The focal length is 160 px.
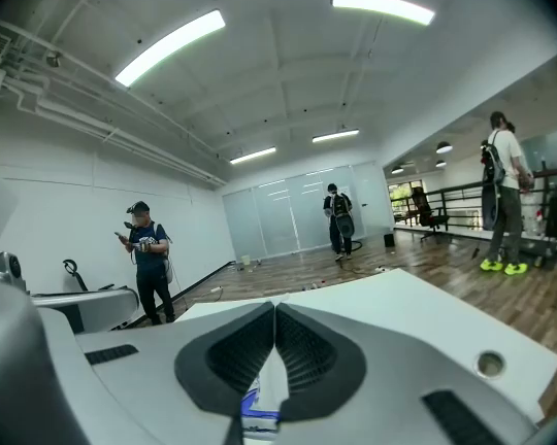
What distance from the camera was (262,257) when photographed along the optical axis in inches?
191.14

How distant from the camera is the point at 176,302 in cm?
234.0

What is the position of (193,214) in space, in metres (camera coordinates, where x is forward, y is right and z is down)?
(3.643, -2.152, -0.209)

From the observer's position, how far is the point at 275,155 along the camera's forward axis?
4.80 meters

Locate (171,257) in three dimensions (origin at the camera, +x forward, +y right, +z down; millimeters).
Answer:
(2678, -2118, 674)

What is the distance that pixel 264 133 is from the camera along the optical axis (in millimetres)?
3896

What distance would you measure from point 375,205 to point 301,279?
3554mm

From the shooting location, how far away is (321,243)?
459.8cm

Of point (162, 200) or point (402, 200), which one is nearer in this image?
point (162, 200)

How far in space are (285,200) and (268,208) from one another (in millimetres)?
573

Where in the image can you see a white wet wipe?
(265, 386)

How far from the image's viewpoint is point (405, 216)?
13.540 feet

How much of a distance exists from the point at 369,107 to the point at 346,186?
7.916 feet

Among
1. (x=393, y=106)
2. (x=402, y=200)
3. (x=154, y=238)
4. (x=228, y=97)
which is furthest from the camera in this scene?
(x=402, y=200)

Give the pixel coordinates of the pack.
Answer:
(259, 418)

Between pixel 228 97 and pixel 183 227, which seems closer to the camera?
pixel 228 97

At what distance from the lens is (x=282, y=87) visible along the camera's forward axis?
103.15 inches

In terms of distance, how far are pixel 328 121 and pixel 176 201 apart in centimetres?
444.8

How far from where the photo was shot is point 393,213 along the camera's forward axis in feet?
14.31
